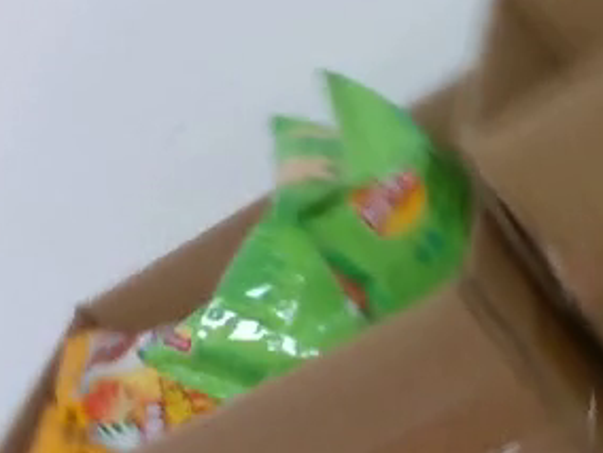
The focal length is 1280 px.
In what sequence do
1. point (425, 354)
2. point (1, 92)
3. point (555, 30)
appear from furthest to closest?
point (1, 92) → point (555, 30) → point (425, 354)

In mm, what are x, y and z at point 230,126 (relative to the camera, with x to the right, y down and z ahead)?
(-39, -54, 707)

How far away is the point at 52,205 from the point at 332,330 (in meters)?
0.257

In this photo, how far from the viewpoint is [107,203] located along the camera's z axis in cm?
73.5

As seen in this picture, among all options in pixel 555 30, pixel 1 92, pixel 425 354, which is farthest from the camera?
pixel 1 92

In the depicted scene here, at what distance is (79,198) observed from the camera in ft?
2.413

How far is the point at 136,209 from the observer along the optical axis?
2.411 feet

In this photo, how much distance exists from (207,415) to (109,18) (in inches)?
9.81

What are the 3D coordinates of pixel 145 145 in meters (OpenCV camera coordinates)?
(-0.085, -0.044, 0.716)

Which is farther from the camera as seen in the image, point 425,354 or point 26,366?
point 26,366

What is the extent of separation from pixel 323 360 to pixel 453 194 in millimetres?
90

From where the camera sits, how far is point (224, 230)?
707 mm

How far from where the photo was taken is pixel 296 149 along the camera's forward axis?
56.5 centimetres

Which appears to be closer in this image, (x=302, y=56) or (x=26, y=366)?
(x=302, y=56)

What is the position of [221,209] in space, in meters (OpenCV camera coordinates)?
(-0.045, -0.010, 0.732)

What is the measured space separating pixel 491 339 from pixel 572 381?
0.046m

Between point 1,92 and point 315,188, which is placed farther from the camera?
point 1,92

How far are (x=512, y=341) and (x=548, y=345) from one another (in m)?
0.021

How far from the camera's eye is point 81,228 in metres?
0.744

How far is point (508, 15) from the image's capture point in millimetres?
583

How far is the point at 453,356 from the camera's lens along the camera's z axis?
0.516 metres

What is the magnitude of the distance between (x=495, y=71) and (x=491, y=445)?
0.156 metres

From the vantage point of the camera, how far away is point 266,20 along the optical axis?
676 mm
